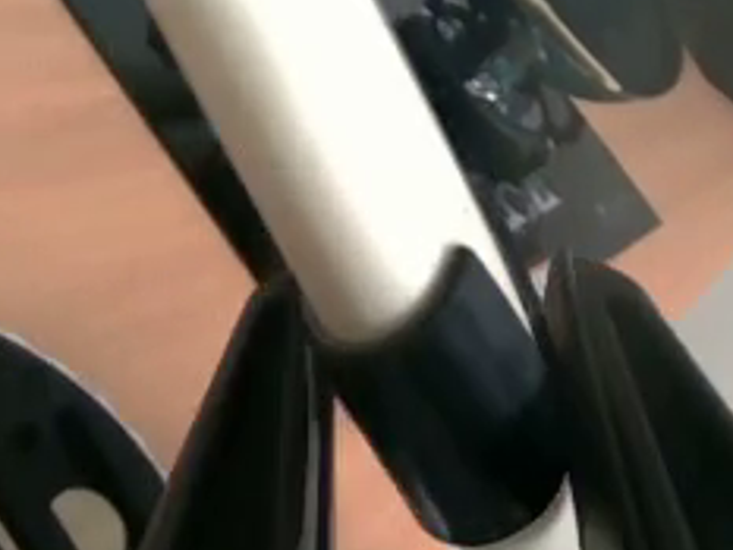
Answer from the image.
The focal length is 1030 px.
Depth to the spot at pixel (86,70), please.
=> Around 64.5 cm.
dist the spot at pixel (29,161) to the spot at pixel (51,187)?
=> Looks like 1.8 cm.
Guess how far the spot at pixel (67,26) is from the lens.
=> It's roughly 65.7 cm from the lens.
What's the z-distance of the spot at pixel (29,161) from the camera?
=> Looks like 56.3 cm.
